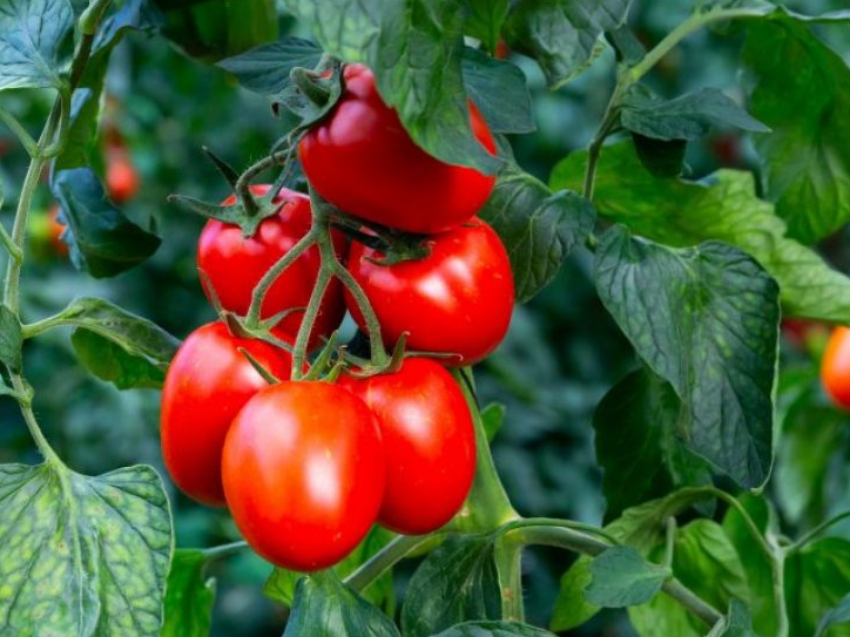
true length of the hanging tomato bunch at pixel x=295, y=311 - 16.2 cm
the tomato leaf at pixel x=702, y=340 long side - 9.8 cm
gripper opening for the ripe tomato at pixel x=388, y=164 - 4.9 cm
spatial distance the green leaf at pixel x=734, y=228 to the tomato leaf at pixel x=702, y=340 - 11.2 cm
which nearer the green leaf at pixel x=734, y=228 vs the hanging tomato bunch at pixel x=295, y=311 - the hanging tomato bunch
